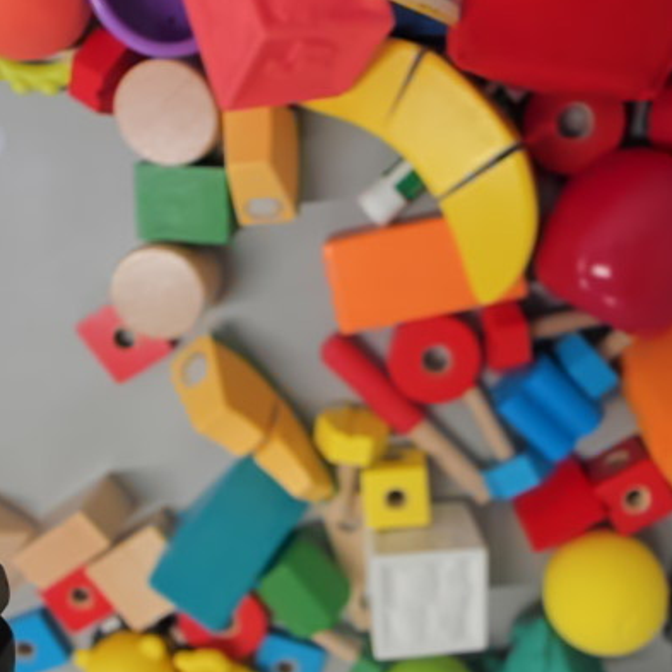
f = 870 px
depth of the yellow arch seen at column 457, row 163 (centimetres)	36
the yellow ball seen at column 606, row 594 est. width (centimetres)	6
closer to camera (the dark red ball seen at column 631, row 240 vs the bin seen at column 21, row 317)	dark red ball
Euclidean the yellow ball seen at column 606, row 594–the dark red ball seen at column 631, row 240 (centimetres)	17
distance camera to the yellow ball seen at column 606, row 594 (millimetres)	421
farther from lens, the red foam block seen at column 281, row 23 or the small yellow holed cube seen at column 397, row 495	small yellow holed cube
